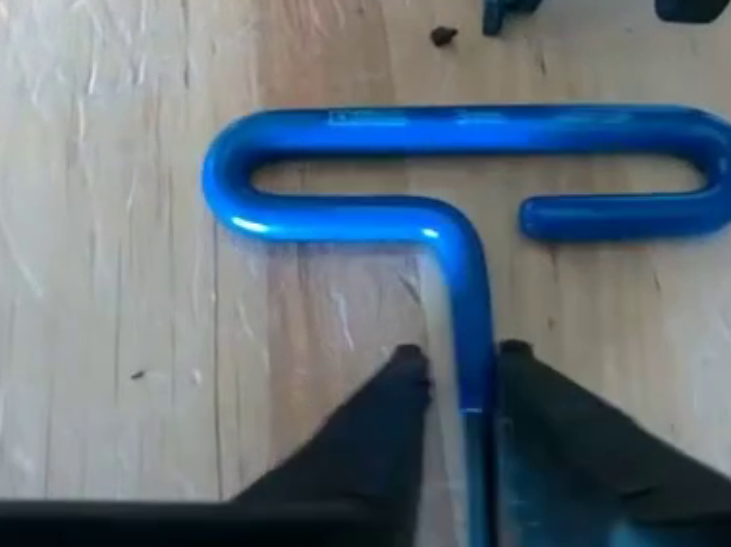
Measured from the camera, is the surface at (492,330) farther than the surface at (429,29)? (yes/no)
no
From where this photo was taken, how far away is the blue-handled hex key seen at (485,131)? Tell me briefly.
That's 0.119 meters.
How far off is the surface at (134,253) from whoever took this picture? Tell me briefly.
0.123 meters or so.
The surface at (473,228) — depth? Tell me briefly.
It's 0.115 meters away.
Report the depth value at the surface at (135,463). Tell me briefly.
It's 0.110 meters away.
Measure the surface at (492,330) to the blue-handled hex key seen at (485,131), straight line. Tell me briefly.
Around 0.038 meters.
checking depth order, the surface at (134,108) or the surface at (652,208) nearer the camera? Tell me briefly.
It's the surface at (652,208).
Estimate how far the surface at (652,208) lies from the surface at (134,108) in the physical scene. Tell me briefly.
Close to 0.106 meters.
